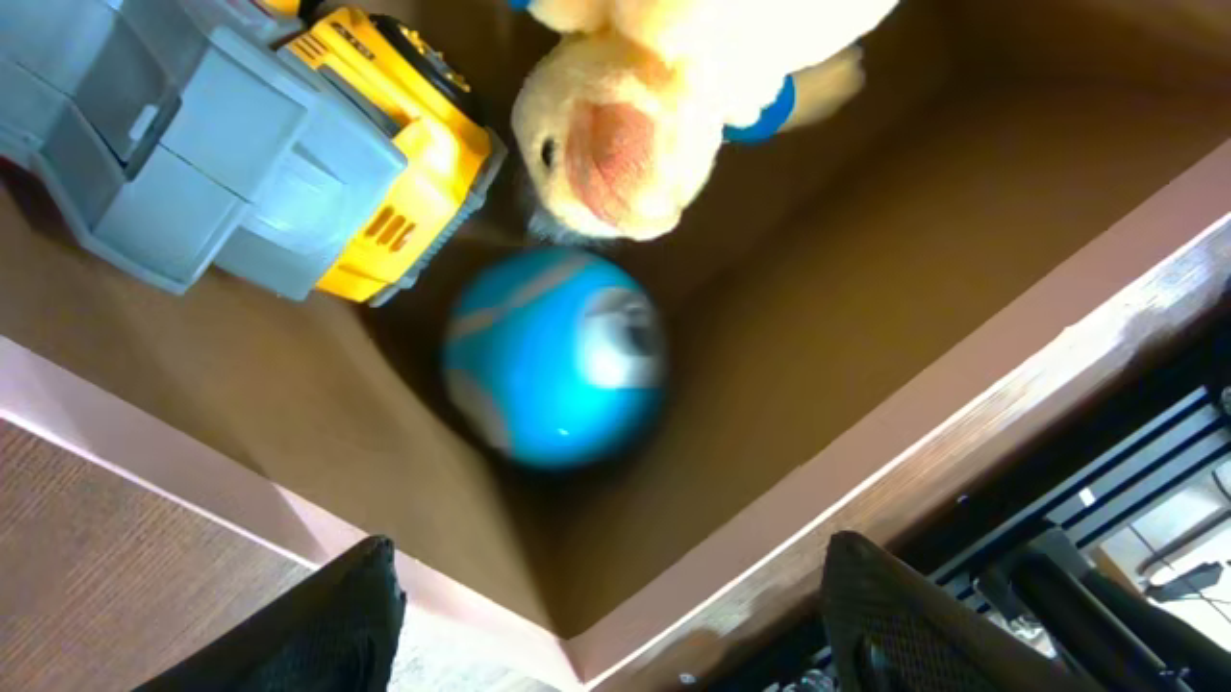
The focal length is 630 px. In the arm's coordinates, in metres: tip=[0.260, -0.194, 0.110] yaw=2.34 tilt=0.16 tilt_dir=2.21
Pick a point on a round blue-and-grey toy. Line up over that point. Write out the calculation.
Round blue-and-grey toy: pixel (552, 346)
Spot straight below the gripper: (568, 354)
Error right in the image: about -0.004 m
Error up in the image: about 0.002 m
Image right, in the arm's axes = (cos(yaw), sin(yaw)) = (cos(2.34), sin(2.34)) = (-0.696, 0.718)
Image up, in the arm's axes = (-sin(yaw), cos(yaw)) = (-0.718, -0.696)
Move = error right * image right + error up * image up = -0.004 * (-0.696, 0.718) + 0.002 * (-0.718, -0.696) = (0.001, -0.004) m
Target = tip + move = (0.260, -0.194) + (0.001, -0.004) = (0.261, -0.198) m
Length of the move = sqrt(0.001^2 + (-0.004)^2) = 0.004 m
Lined up before the move (within 0.02 m)? 0.004 < 0.02, so yes
